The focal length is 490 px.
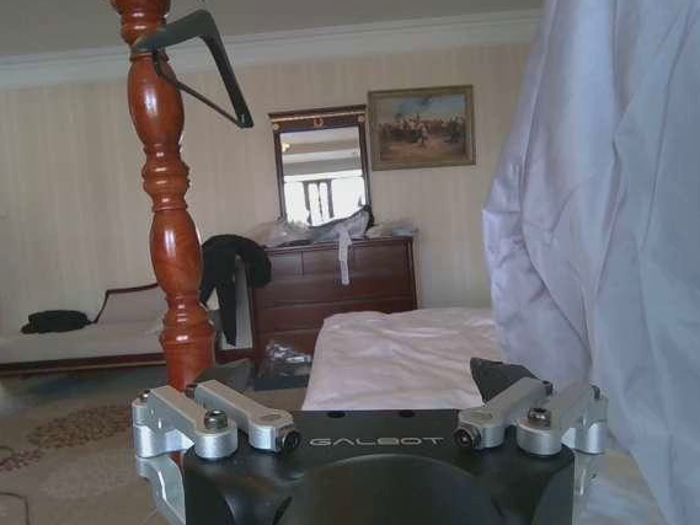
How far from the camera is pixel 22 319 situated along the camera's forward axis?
3801 millimetres

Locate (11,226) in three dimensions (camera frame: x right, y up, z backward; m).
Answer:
(-2.705, 0.286, -3.765)

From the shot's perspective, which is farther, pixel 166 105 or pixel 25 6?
pixel 25 6

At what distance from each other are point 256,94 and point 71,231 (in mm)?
1832

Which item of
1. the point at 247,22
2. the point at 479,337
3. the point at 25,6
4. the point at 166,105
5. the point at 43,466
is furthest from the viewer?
the point at 247,22

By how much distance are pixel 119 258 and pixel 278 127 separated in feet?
5.368

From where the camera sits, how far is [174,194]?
74.7 centimetres

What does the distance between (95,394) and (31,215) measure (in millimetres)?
1621

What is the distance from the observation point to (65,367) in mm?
3097

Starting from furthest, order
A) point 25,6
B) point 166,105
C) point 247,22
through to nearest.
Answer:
point 247,22
point 25,6
point 166,105

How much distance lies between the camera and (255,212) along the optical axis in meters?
3.792

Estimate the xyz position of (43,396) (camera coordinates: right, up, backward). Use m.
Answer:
(-2.062, -0.904, -3.190)

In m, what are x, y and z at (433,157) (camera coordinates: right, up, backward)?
(0.653, 0.817, -3.784)

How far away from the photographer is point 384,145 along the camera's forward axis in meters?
3.765

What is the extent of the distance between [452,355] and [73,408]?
2660 millimetres

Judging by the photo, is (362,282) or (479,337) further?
(362,282)

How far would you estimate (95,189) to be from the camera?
3759 millimetres

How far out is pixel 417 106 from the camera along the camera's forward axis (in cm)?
375.3

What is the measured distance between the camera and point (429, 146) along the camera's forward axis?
377.7 cm

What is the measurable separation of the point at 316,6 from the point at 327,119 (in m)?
0.783

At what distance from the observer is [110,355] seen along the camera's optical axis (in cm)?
307.3

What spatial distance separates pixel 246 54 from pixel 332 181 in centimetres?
119.7

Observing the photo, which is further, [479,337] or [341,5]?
[341,5]
